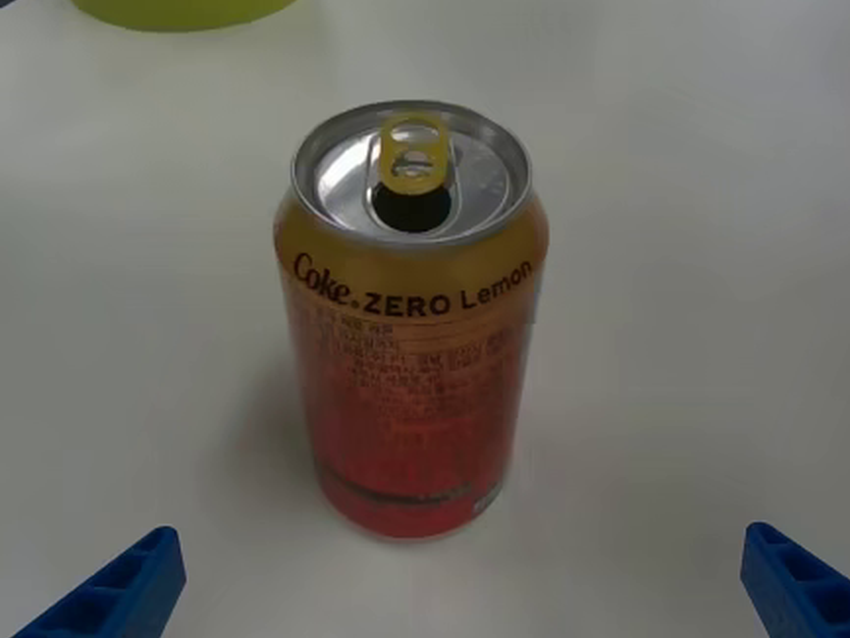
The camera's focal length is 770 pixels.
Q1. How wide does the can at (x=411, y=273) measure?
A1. I'd put it at 2.3 inches.

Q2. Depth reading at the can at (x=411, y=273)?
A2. That's 6.4 inches.

